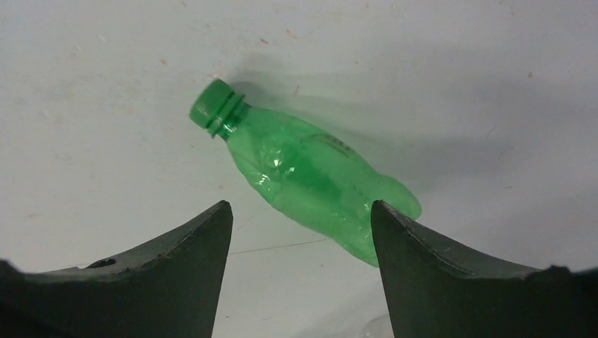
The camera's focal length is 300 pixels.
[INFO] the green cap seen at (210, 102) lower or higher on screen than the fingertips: higher
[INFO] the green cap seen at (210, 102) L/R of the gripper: left
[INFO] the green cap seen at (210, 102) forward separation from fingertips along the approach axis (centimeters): 5.4
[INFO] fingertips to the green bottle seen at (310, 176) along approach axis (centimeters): 2.8
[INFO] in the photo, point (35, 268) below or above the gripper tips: below
